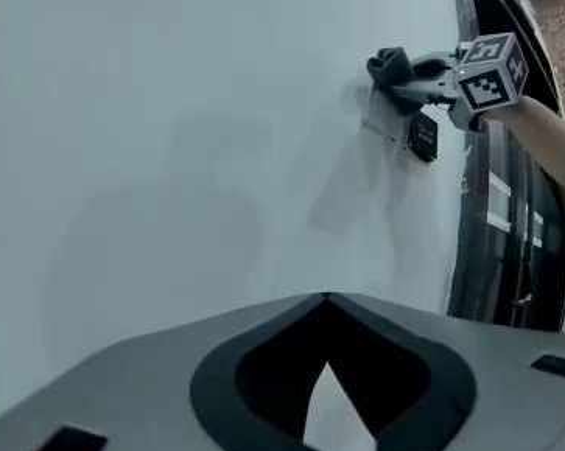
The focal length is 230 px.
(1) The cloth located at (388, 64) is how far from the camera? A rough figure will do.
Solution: 259 millimeters
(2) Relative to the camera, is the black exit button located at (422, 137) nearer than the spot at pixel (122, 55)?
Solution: nope
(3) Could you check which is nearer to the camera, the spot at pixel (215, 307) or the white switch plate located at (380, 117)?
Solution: the spot at pixel (215, 307)
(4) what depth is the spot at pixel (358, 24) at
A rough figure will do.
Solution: 296 millimeters
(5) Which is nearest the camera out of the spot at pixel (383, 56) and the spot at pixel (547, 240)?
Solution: the spot at pixel (383, 56)
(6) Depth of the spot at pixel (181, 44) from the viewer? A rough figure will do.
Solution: 223 millimeters
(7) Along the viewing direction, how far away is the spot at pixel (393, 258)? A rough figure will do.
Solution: 354 millimeters
